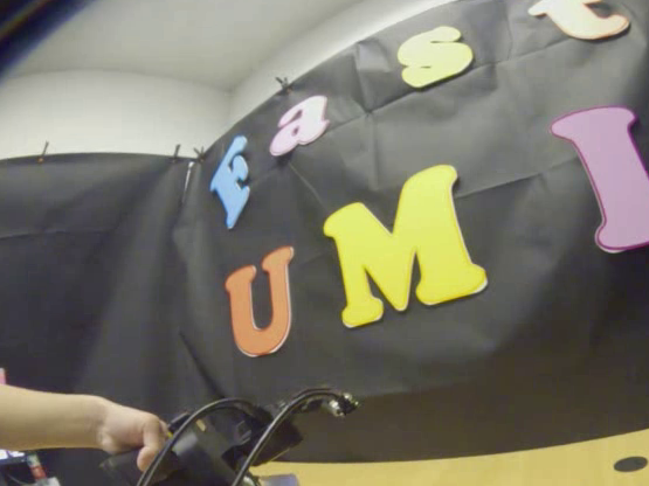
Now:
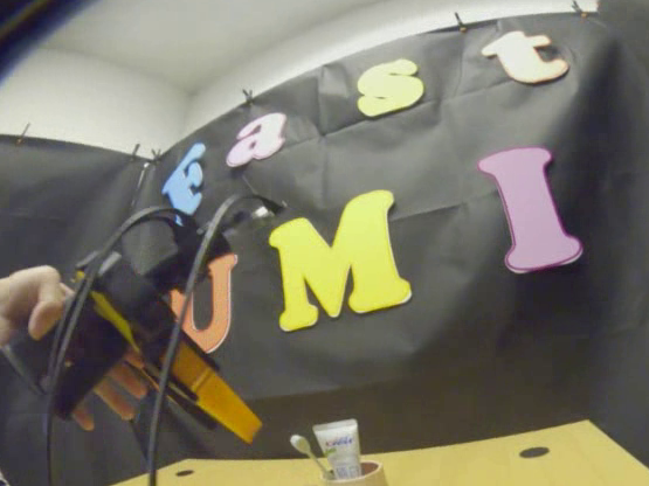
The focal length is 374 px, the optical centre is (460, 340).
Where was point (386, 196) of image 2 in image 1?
[448, 172]
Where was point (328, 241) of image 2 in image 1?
[387, 225]
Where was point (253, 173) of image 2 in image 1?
[299, 160]
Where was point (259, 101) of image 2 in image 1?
[296, 86]
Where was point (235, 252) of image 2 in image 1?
[290, 245]
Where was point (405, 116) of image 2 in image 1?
[456, 83]
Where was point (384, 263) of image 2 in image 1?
[453, 247]
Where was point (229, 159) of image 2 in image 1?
[273, 148]
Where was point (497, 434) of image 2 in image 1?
[591, 440]
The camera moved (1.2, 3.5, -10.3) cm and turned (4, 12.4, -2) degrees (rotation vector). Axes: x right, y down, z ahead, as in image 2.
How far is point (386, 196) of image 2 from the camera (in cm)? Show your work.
Same point in image 1: (448, 172)
Lens distortion: too large to triangulate
Estimated depth ≈ 78.9 cm
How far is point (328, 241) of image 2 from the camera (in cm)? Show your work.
Same point in image 1: (387, 225)
Lens distortion: too large to triangulate
Estimated depth ≈ 80.7 cm
